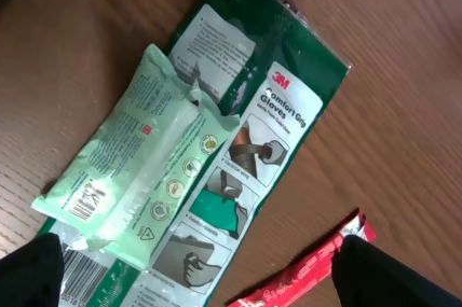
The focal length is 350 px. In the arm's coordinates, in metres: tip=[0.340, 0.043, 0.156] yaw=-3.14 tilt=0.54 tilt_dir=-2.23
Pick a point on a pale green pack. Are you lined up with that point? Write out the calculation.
Pale green pack: pixel (119, 192)
Spot straight below the gripper: (122, 176)
Offset right in the picture: about -0.002 m
Offset up in the picture: about -0.010 m
Picture right, in the arm's axes = (cos(yaw), sin(yaw)) = (cos(-3.14), sin(-3.14)) = (-1.000, -0.002)
Picture up, in the arm's axes = (-sin(yaw), cos(yaw)) = (0.002, -1.000)
Move = offset right * picture right + offset up * picture up = -0.002 * (-1.000, -0.002) + (-0.010) * (0.002, -1.000) = (0.002, 0.010) m
Target = tip + move = (0.340, 0.043) + (0.002, 0.010) = (0.342, 0.053) m
Length of the move = sqrt(0.002^2 + 0.010^2) = 0.010 m
Lined up (within 0.02 m)? 0.010 < 0.02, so yes
